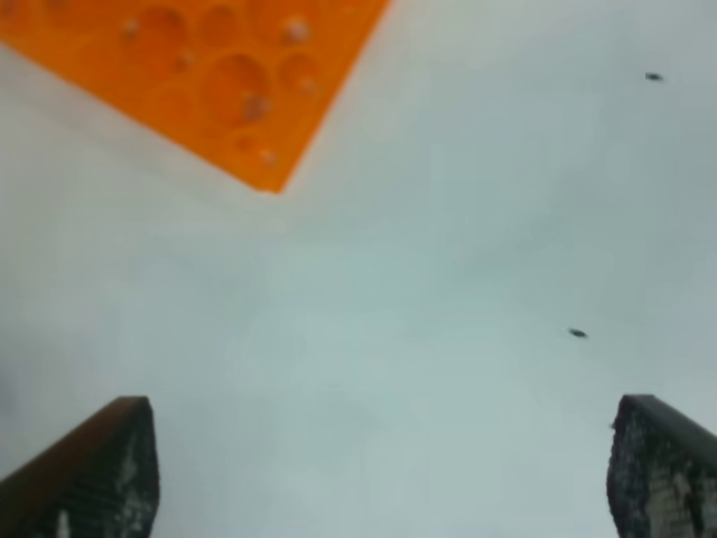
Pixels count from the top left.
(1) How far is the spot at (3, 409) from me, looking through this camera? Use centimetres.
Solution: 35 centimetres
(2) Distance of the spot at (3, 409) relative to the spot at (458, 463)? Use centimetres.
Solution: 23 centimetres
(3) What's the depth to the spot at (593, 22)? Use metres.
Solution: 0.32 metres
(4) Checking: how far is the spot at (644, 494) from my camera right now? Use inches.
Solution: 4 inches
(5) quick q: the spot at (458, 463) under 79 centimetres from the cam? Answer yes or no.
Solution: Yes
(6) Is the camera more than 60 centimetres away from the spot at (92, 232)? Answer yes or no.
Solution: No
